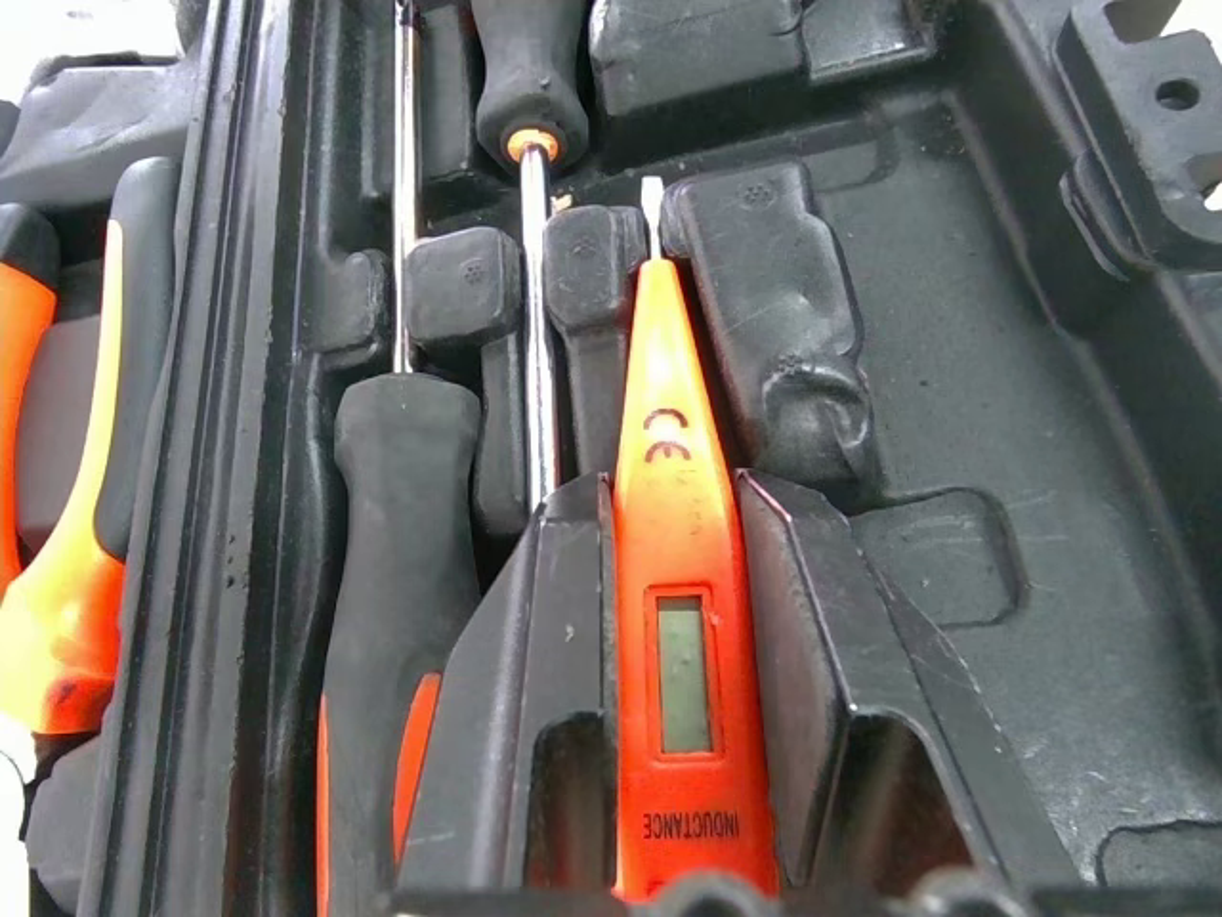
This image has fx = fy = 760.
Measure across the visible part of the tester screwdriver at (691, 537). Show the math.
Real size ~ 1.5 cm
Edge pixels: (615, 539), (741, 537)
Apparent size = sqrt((741 - 615)**2 + (539 - 537)**2) = 126 px
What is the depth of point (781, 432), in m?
0.098
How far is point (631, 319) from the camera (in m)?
0.111
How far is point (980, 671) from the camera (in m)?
0.098
